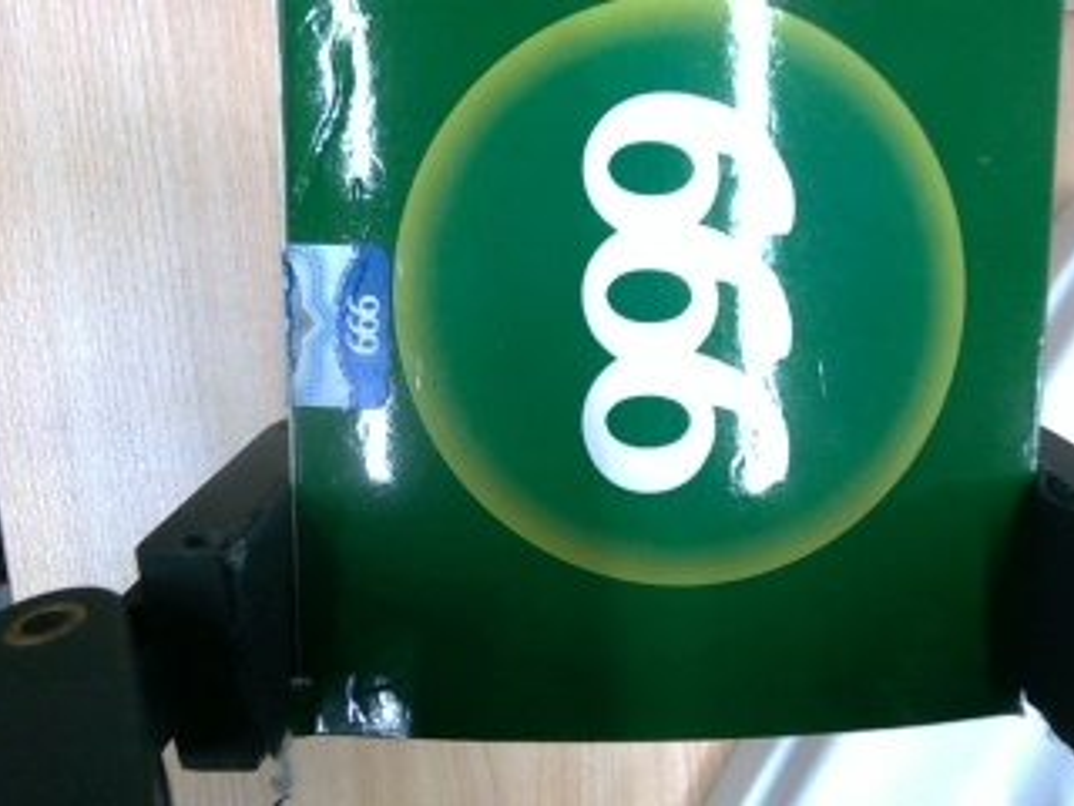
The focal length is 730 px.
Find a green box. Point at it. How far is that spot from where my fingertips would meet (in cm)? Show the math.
Where the fingertips would meet: at (643, 444), depth ≈ 11.2 cm
Green box: at (669, 213), depth ≈ 7.5 cm
Forward = object depth - fingertip depth = 7.5 - 11.2 = -3.7 cm
Right of the fingertips ≈ 0.0 cm
Down from the fingertips ≈ -2.6 cm
Straight-line distance = √(forward² + right² + down²) = √((-3.7)² + 0.0² + (-2.6)²) = 4.5 cm
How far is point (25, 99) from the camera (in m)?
0.176
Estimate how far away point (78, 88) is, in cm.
17.7
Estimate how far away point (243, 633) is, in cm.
6.7
